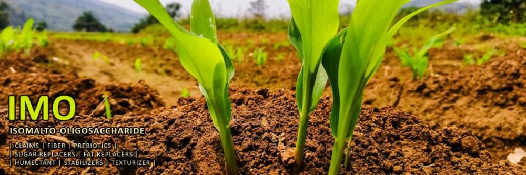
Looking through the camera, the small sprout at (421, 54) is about 161 cm away.
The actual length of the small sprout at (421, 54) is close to 20 cm.
